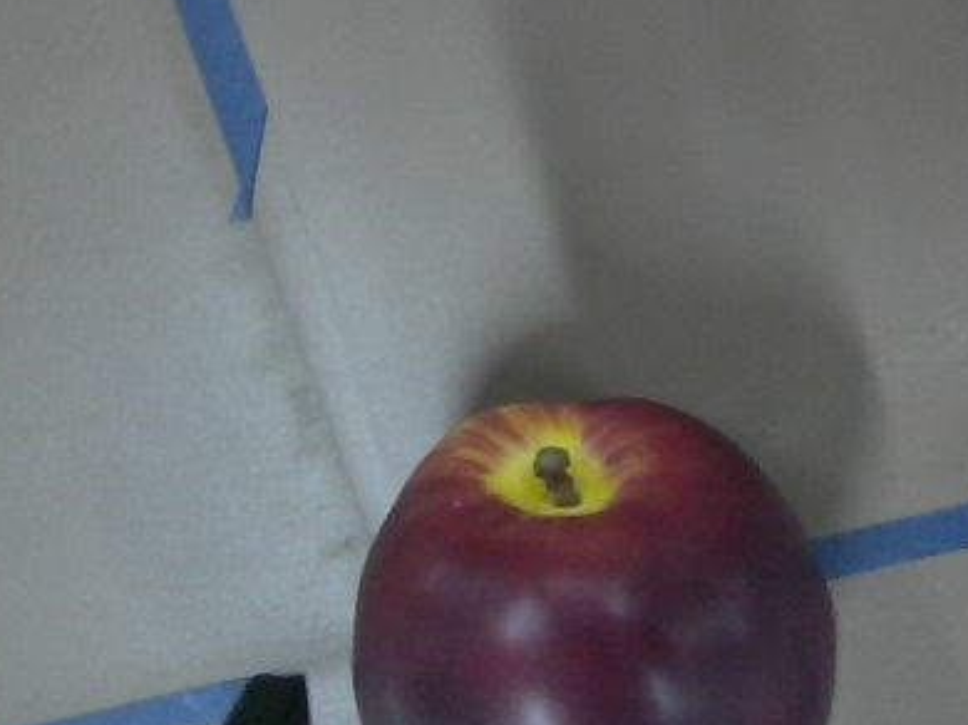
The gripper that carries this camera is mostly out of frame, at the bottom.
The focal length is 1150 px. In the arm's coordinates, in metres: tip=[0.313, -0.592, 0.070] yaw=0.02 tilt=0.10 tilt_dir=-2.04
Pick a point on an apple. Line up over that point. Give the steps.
Apple: pixel (594, 624)
Where the gripper would land: (653, 670)
Offset right in the image ≈ -0.009 m
Offset up in the image ≈ 0.006 m
Image right, in the arm's axes = (cos(yaw), sin(yaw)) = (cos(0.02), sin(0.02)) = (1.000, 0.020)
Image up, in the arm's axes = (-sin(yaw), cos(yaw)) = (-0.020, 1.000)
Move = offset right × image right + offset up × image up = -0.009 × (1.000, 0.020) + 0.006 × (-0.020, 1.000) = (-0.009, 0.006) m
Target = tip + move = (0.313, -0.592) + (-0.009, 0.006) = (0.304, -0.586) m
Length of the move = √((-0.009)² + 0.006²) = 0.011 m
Lined up already (within 0.02 m)? 0.011 < 0.02, so yes
